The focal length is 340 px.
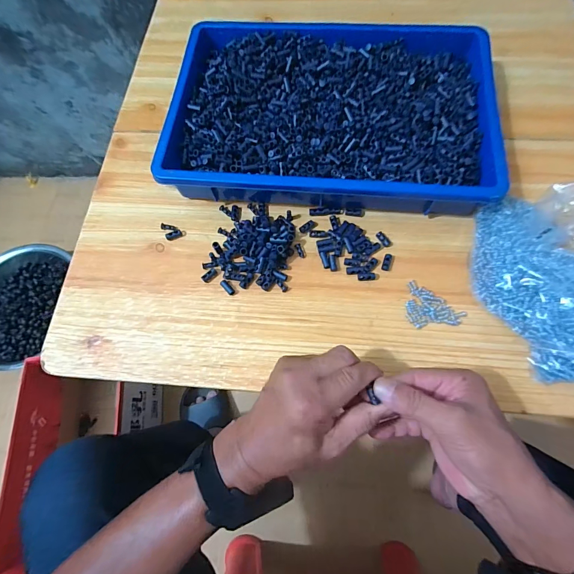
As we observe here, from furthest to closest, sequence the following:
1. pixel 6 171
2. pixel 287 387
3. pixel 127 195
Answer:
pixel 6 171 > pixel 127 195 > pixel 287 387

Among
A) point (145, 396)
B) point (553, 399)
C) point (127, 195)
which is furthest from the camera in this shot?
point (145, 396)

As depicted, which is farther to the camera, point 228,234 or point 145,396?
point 145,396

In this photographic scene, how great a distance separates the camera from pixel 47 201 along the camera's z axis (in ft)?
3.689

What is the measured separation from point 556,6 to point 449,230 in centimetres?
44.5

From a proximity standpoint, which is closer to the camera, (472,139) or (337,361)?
(337,361)

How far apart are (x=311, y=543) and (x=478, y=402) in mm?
676

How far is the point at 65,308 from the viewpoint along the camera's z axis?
0.380 metres

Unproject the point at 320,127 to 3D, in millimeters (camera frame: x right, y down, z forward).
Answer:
(40, -185, 396)

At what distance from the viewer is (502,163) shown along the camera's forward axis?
344 millimetres

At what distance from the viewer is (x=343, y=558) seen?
69.1 cm

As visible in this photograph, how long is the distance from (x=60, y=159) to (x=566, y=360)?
128.0 centimetres

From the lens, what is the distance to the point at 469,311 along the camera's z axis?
0.350m

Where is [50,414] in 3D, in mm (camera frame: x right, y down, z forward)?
(-502, 270, 720)

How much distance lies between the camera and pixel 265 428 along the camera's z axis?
271 mm

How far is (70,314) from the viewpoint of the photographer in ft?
1.235

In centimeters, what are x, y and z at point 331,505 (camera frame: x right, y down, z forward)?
(9.8, 48.3, 75.0)

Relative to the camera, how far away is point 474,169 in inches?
14.21

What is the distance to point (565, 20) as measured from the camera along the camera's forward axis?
0.505 metres

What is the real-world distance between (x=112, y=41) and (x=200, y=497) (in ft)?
2.697

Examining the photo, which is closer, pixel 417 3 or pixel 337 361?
pixel 337 361

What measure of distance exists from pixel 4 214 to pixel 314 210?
116.3 cm

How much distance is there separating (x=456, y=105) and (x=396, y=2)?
0.287 m
